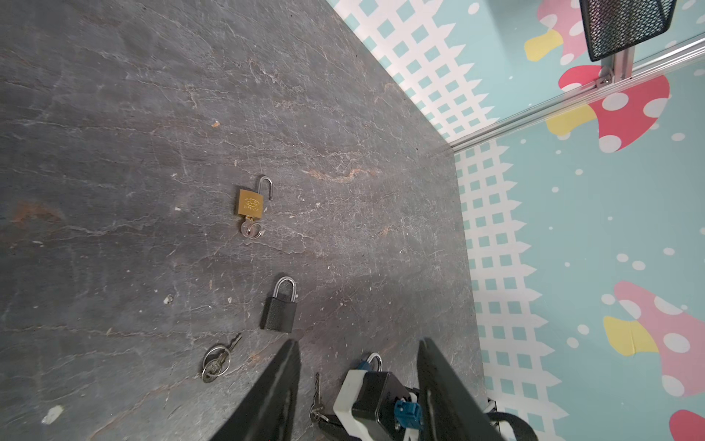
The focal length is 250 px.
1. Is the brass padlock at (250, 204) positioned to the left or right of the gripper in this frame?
left
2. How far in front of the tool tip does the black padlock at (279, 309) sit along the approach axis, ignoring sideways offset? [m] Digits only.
0.119
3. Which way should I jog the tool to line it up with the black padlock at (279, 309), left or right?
left
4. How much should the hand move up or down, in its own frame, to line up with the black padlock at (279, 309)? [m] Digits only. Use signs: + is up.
-0.104
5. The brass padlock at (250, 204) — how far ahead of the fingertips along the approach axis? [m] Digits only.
0.166
